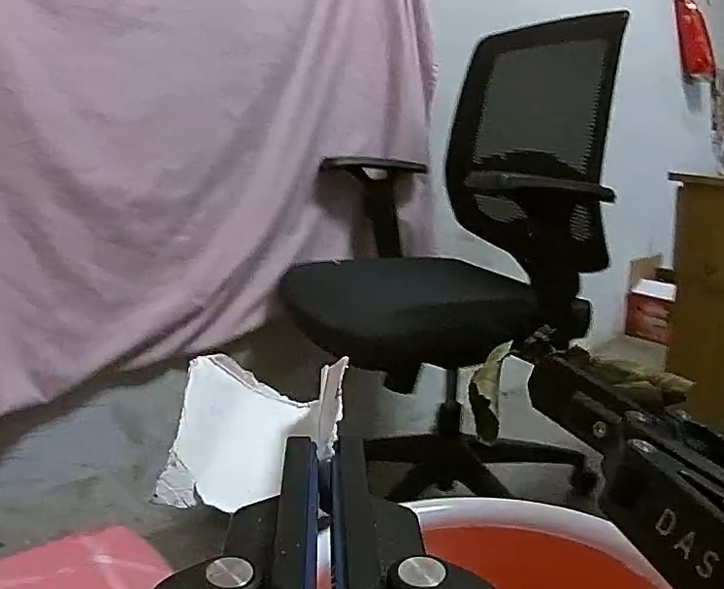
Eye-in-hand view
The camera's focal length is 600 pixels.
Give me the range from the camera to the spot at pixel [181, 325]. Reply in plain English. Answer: Somewhere near 103.6cm.
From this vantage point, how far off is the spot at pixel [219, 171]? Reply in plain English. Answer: Maybe 104.4cm.
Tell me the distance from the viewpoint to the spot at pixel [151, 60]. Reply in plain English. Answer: Estimated at 92.3cm.
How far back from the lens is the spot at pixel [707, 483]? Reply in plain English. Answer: Depth: 10.6cm.
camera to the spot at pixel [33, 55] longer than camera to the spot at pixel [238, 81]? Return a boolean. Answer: false
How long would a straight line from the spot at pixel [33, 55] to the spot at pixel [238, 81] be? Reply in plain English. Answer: About 38.1cm.
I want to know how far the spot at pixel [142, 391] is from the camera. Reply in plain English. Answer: 103.6cm from the camera.
